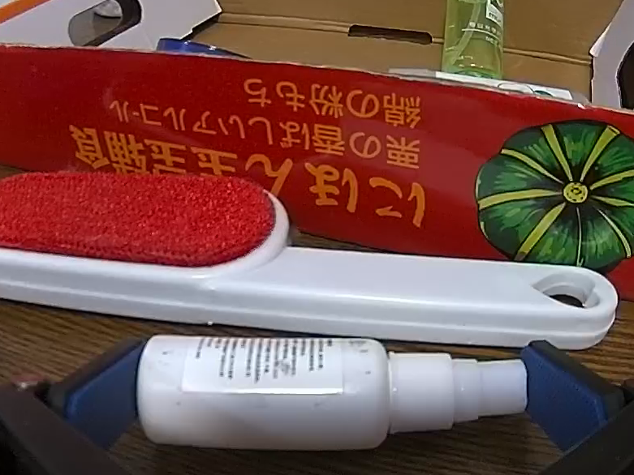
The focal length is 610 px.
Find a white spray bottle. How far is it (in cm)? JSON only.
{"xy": [287, 394], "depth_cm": 12.2}
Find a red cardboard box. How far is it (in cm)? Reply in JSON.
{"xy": [255, 139], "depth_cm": 20.7}
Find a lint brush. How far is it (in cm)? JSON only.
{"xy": [255, 260], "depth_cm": 18.1}
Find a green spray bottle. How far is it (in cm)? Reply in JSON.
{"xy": [472, 1], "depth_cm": 30.8}
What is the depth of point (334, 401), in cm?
12.2
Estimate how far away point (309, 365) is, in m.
0.127
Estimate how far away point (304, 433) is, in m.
0.122
